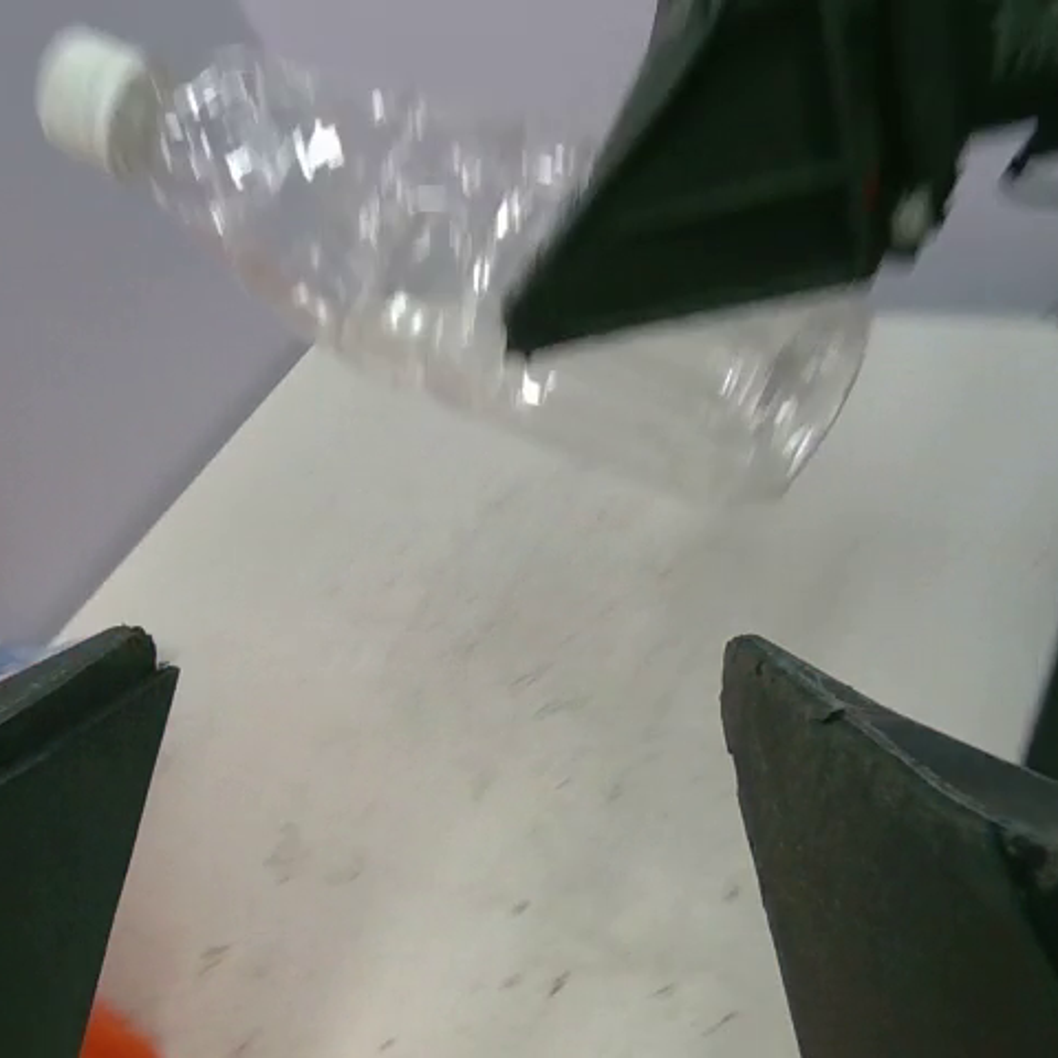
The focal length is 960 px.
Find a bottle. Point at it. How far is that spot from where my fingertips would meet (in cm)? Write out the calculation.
Where the fingertips would meet: at (435, 649), depth ≈ 14.9 cm
Bottle: at (373, 208), depth ≈ 21.6 cm
Forward = object depth - fingertip depth = 21.6 - 14.9 = 6.7 cm
Right of the fingertips ≈ -1.7 cm
Down from the fingertips ≈ -9.2 cm
Total distance = sqrt(forward^2 + right^2 + down^2) = sqrt(6.7^2 + (-1.7)^2 + (-9.2)^2) = 11.5 cm
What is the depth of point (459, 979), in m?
0.481
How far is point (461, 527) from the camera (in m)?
0.703
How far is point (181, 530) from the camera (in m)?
0.841
